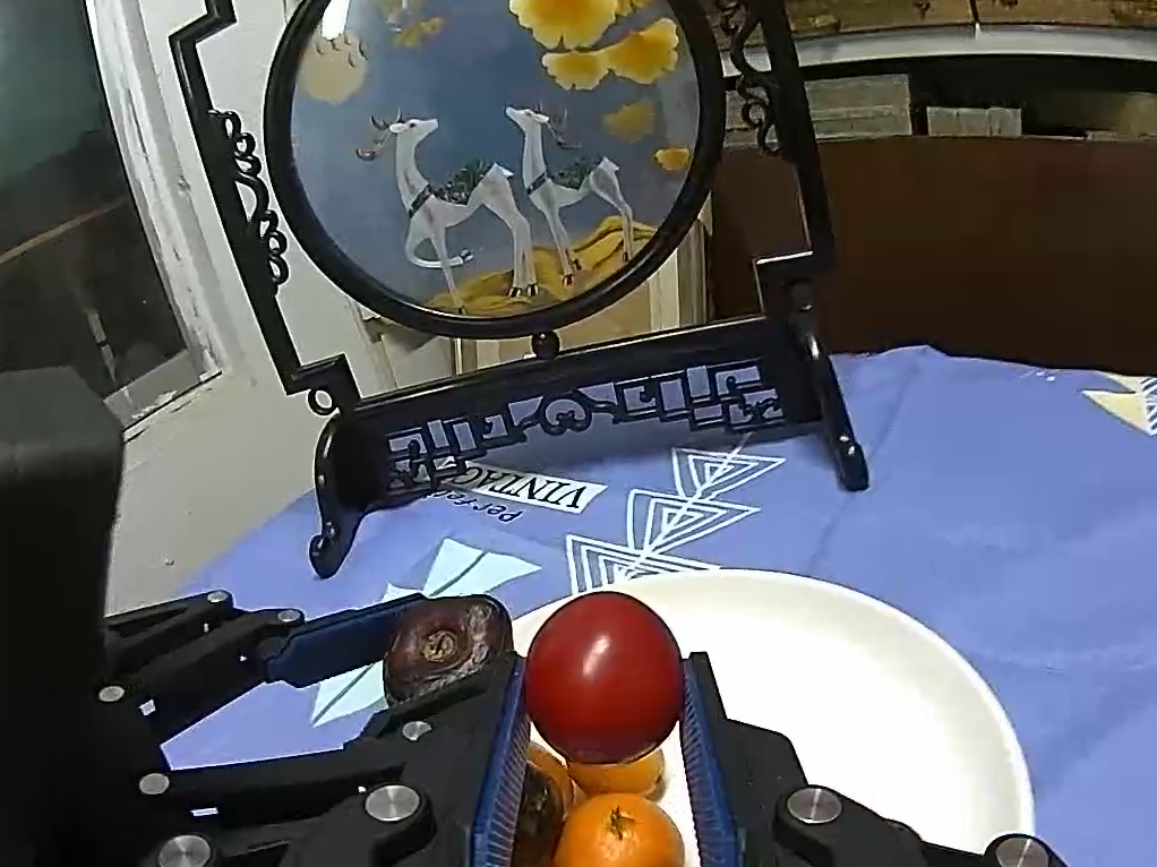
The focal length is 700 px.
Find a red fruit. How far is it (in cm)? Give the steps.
Position in the image: (603, 668)
Endpoints: (598, 763), (608, 592)
Apparent span = √((608 - 598)² + (763 - 592)²) = 171 px
Actual span ≈ 2.8 cm
Distance from the camera = focal length · actual span / apparent span = 700 · 2.8 / 171 = 11.5 cm
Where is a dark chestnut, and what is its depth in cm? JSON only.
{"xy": [446, 643], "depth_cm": 19.2}
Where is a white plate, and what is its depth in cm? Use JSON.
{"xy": [886, 714], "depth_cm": 25.6}
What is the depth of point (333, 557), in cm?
48.0
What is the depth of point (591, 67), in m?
0.369
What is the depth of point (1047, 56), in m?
0.739
